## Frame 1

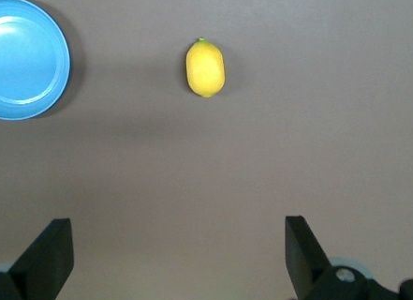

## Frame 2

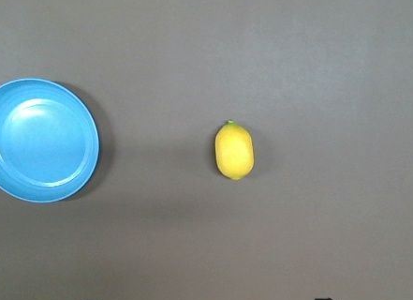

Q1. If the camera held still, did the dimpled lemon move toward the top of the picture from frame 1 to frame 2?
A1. no

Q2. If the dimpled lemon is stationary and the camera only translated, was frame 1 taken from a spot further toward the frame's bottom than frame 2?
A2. yes

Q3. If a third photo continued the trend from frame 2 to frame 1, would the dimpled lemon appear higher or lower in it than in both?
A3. higher

